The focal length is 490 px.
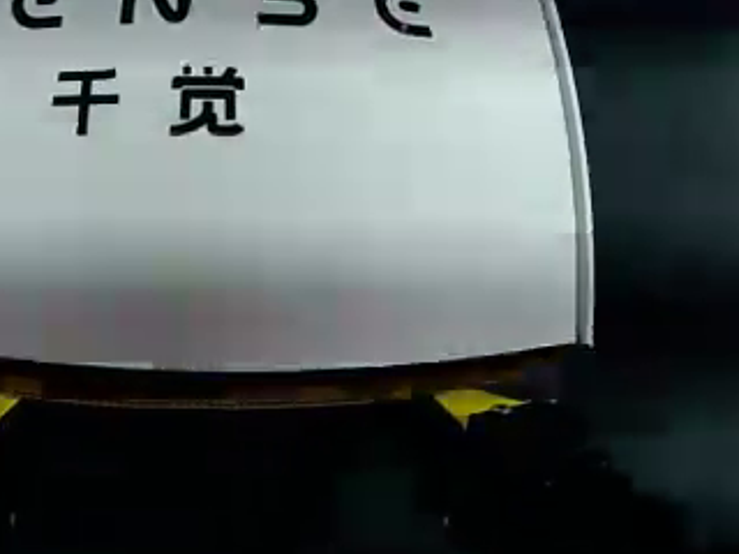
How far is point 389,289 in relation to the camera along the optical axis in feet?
0.296

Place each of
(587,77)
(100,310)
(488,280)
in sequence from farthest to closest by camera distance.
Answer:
(587,77)
(488,280)
(100,310)

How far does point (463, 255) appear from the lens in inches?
3.74

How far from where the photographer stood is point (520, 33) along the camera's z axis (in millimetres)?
101

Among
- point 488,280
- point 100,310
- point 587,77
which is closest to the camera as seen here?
point 100,310

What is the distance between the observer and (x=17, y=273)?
0.069m

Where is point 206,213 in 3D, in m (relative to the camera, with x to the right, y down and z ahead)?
(-0.028, -0.011, 0.080)

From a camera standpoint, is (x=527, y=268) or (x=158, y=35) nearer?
(x=158, y=35)

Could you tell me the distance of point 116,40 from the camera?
7.4 cm

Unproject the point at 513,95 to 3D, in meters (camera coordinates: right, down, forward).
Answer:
(0.034, -0.038, 0.099)

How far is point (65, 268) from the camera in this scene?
0.072m

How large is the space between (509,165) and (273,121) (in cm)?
5.0

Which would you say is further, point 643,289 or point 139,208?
point 643,289

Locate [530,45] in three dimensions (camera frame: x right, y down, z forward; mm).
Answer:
(41, -51, 102)

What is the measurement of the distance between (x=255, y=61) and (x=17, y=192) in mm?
51

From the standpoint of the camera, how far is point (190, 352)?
0.079 m

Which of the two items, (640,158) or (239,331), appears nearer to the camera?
(239,331)

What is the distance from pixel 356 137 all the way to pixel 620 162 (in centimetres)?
12.6

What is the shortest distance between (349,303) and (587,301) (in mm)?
58

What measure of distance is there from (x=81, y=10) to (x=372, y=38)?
5.9 centimetres

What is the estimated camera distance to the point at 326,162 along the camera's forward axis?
8.7cm

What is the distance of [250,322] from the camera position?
8.1cm

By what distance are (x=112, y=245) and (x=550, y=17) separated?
0.112 metres
